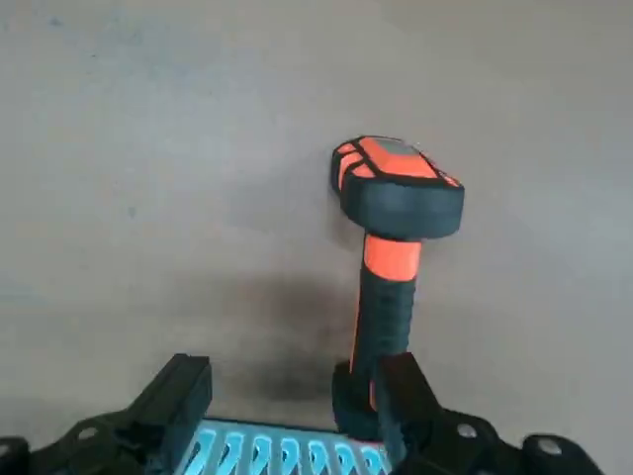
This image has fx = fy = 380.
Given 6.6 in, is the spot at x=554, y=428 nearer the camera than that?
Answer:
No
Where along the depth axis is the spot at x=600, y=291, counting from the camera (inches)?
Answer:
12.2 in
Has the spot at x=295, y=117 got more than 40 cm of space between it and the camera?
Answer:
No
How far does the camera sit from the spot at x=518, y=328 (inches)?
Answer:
12.0 in
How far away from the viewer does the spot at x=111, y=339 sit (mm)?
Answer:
276 mm
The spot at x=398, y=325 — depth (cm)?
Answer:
22.1 cm
